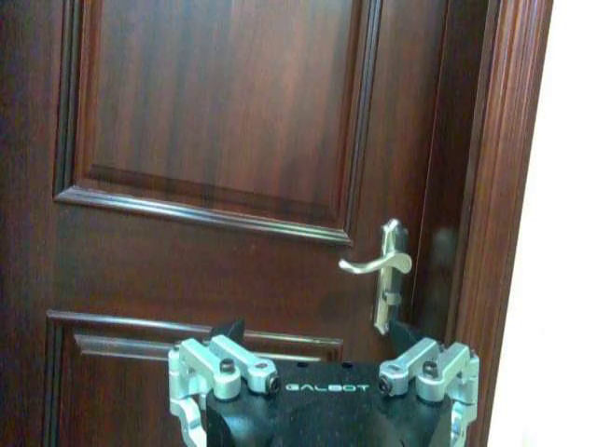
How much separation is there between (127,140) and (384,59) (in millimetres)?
396

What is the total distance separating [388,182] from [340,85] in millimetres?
137

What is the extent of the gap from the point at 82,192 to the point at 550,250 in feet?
2.204

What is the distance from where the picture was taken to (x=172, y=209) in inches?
17.53

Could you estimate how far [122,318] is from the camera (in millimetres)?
444

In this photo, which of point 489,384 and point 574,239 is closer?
point 489,384

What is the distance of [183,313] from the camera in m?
0.457

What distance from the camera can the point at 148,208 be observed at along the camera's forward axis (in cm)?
44.0

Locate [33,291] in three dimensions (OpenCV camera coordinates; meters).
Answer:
(-0.374, 0.067, 0.424)

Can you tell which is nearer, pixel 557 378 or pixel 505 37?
pixel 505 37

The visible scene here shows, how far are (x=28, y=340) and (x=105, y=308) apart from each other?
0.344 ft

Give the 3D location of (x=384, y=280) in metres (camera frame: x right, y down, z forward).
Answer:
(0.131, 0.064, 0.484)

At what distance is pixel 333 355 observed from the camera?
0.499 m

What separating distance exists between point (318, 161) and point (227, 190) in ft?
0.470

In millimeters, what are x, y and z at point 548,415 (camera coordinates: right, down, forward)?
(370, 213, 457)

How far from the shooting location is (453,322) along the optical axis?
0.416 meters

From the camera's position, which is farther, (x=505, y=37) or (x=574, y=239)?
(x=574, y=239)

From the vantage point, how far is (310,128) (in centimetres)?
47.0

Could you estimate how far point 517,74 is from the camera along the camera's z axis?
1.295 feet

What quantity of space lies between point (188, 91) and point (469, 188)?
1.333ft

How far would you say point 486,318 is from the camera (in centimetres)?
40.6
